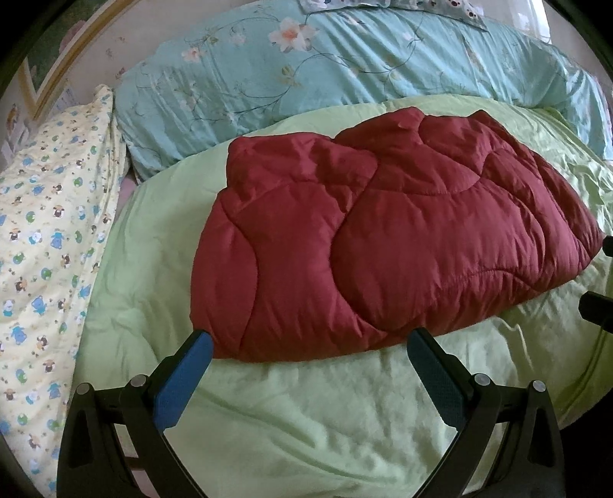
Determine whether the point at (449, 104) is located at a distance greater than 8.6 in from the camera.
yes
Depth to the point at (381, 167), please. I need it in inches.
8.7 in
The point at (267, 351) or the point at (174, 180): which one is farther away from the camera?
the point at (174, 180)
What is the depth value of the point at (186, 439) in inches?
7.2 in
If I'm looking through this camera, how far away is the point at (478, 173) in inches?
7.3 in
